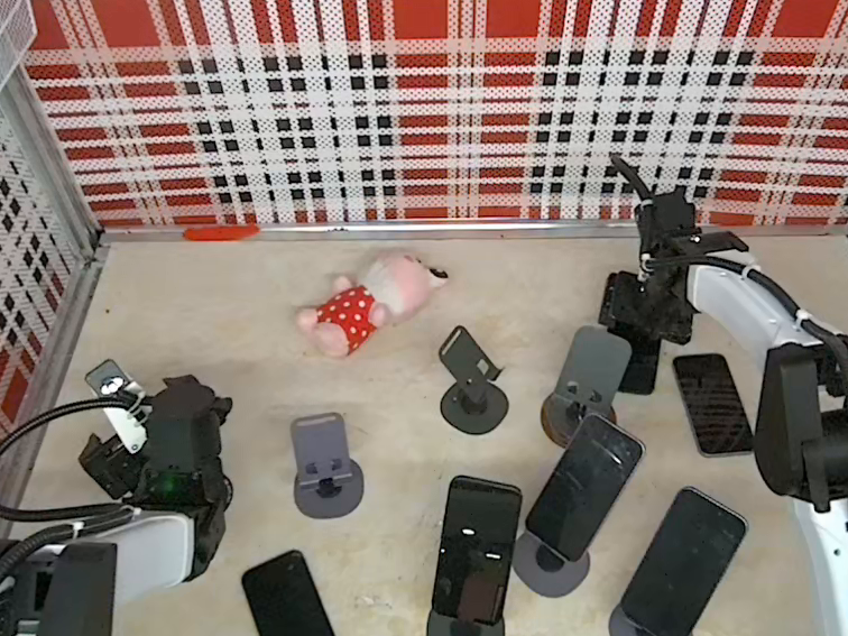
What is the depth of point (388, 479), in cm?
98.9
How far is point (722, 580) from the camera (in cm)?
77.2
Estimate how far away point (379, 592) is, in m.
0.889
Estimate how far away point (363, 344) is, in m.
1.077
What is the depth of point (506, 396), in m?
1.049
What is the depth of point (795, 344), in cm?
67.9
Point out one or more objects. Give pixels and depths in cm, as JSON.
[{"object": "pink plush toy red dress", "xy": [348, 316], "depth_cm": 105.0}]
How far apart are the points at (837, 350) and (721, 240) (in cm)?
20.1
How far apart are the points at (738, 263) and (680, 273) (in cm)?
6.1
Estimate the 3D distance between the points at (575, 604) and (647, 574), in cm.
10.3
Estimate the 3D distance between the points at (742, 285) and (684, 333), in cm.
24.8
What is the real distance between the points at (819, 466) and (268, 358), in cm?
68.4
